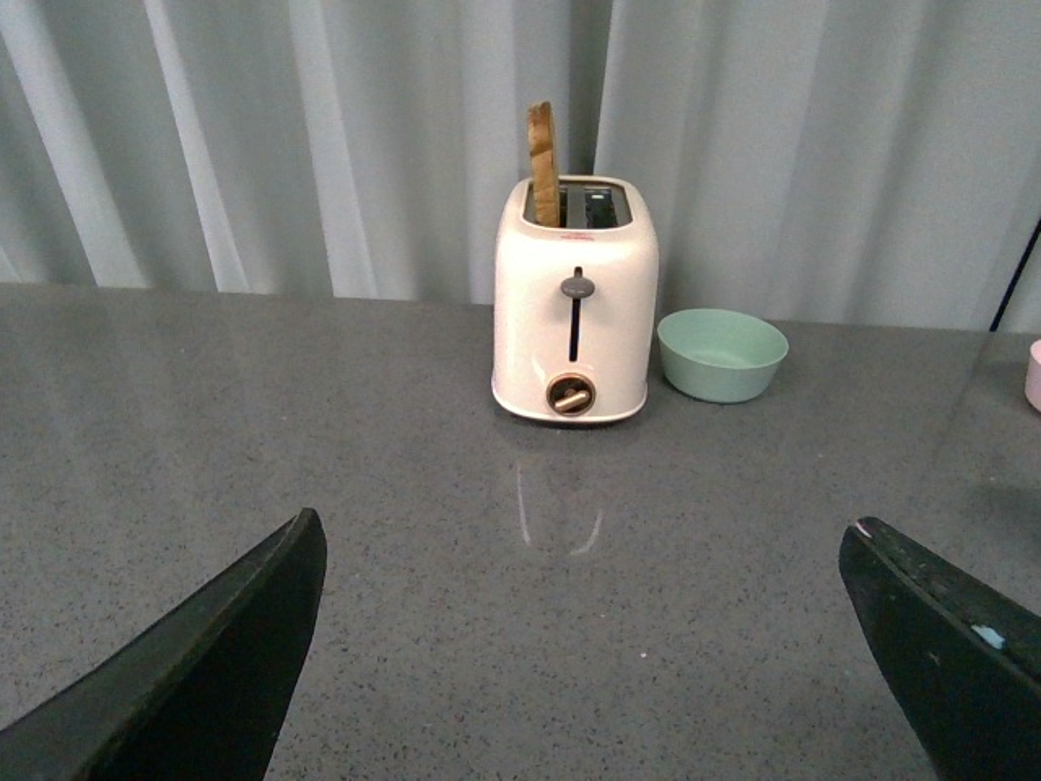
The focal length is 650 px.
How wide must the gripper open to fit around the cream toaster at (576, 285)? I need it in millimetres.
About 123mm.
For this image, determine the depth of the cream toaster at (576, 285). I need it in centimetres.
About 46.0cm.
